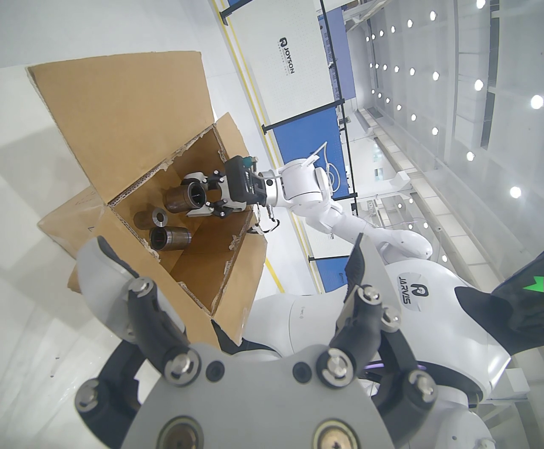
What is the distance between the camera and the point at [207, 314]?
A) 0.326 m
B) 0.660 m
A
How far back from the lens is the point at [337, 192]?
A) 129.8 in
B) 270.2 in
A
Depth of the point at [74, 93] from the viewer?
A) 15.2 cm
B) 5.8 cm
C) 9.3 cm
A
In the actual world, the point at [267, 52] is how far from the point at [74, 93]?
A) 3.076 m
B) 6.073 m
A
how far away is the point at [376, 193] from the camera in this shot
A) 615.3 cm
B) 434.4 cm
A
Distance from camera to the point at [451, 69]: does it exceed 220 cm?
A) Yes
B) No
A
